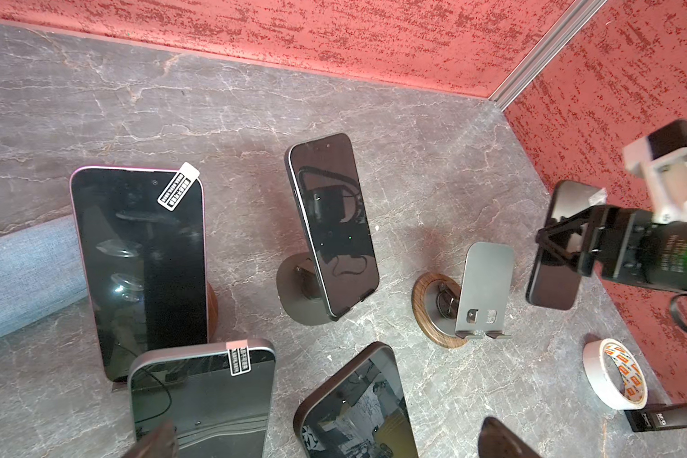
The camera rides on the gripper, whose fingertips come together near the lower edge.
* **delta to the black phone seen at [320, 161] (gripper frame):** 0 cm to the left, 4 cm up, 20 cm forward
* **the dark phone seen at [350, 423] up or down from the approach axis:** down
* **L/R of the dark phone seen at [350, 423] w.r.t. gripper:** right
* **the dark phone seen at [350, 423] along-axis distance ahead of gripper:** 5 cm
